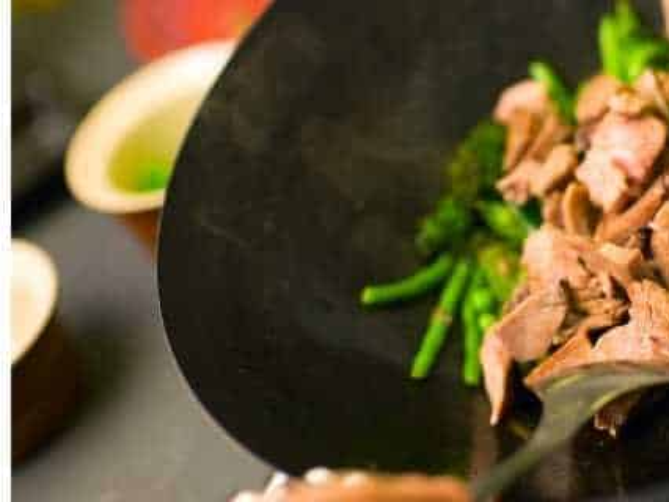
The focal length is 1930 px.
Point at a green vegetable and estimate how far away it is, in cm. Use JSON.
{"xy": [442, 319], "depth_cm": 67.7}
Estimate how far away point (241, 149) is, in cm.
69.5
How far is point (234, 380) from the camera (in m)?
0.631
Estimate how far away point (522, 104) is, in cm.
72.4
